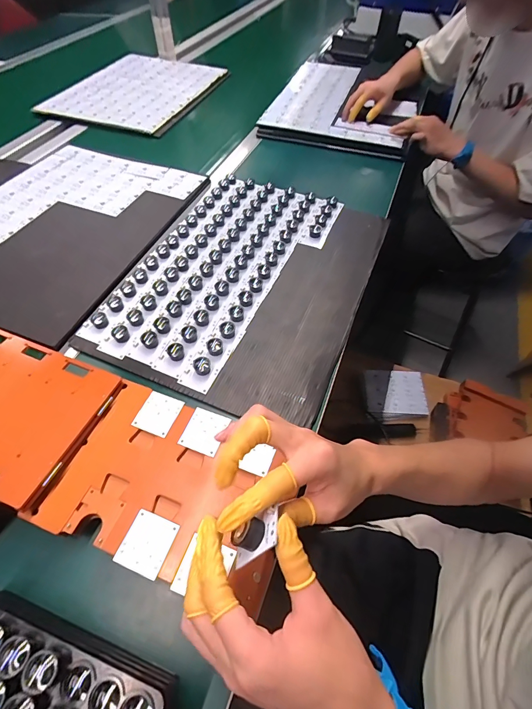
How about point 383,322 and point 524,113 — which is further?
point 383,322

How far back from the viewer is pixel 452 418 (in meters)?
1.000

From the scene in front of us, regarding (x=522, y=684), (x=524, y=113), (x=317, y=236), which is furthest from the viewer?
(x=524, y=113)

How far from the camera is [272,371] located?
47.4 cm

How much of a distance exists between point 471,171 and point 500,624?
0.888 metres

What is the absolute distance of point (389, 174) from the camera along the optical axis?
81.4 cm

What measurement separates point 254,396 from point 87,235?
445 millimetres

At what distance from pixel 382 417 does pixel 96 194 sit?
888 millimetres

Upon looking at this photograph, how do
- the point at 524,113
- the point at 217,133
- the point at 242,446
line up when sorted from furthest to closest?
the point at 217,133
the point at 524,113
the point at 242,446

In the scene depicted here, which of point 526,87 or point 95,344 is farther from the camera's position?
point 526,87

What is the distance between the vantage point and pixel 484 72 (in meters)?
0.815

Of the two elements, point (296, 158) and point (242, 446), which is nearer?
point (242, 446)

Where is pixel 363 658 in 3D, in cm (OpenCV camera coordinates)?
(6.0, 18.8, 21.6)

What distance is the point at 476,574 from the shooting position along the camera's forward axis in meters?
0.428

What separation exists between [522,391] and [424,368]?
1.140 ft

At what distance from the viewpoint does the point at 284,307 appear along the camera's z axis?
552mm

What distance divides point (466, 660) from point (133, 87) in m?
1.404

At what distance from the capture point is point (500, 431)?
0.923 metres

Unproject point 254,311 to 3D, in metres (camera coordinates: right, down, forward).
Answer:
(-0.017, -0.066, 0.531)

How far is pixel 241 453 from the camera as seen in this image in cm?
25.0

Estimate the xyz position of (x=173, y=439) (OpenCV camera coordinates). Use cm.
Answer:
(-10.3, 9.5, 38.8)

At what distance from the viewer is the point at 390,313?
1.562 m

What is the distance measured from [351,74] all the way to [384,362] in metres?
0.878
